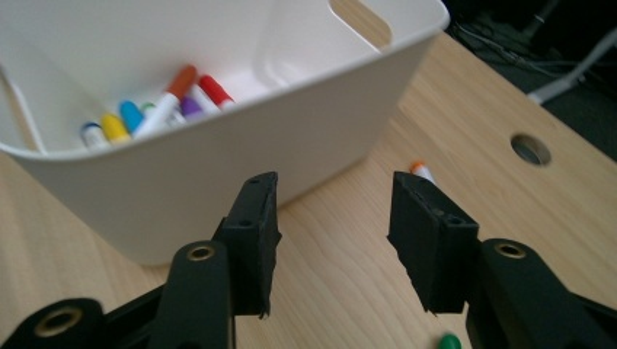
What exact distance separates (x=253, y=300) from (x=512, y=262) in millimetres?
56

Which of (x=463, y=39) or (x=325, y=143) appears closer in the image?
(x=325, y=143)

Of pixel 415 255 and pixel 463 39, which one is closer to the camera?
pixel 415 255

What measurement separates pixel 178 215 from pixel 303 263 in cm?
11.3

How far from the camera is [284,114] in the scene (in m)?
0.16

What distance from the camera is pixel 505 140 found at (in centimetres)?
37.1

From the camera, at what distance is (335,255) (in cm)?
26.1

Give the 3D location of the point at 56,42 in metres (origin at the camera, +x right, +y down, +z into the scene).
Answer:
(-0.183, -0.096, 0.228)

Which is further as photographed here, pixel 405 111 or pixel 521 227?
pixel 405 111

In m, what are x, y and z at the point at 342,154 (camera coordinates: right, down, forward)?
(0.029, -0.016, 0.264)

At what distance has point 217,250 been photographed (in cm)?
6.7

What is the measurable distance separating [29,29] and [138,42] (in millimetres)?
71

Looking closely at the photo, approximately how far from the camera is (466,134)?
366 mm

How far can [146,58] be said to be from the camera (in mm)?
279

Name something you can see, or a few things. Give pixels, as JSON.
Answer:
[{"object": "green-capped marker", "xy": [450, 342]}]

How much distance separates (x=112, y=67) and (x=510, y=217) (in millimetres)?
391

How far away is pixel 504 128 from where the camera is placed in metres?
0.38

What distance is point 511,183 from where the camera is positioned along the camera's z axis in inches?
13.19
